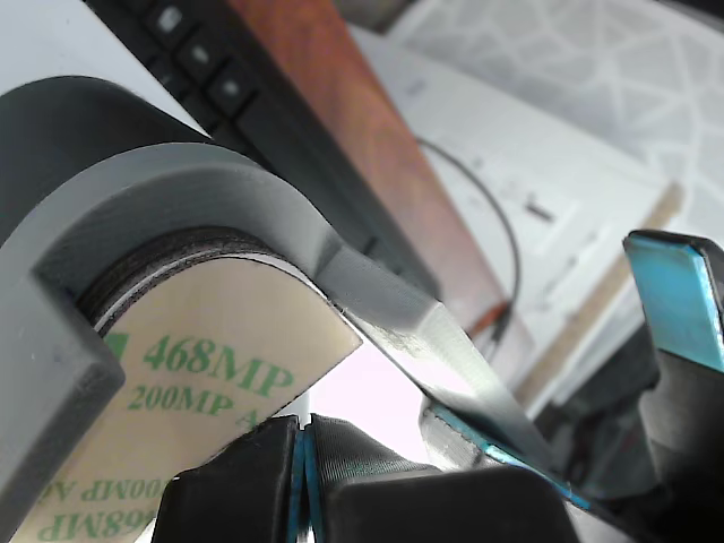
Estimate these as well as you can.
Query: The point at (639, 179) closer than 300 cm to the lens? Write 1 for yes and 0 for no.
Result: 1
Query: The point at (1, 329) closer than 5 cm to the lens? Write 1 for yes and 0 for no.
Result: 0
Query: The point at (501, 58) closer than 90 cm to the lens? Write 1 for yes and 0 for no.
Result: 0
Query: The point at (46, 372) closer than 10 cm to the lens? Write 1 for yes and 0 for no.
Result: 1
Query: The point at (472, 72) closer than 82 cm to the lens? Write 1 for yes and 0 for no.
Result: 0
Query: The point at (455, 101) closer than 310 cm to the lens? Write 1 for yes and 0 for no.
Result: 1
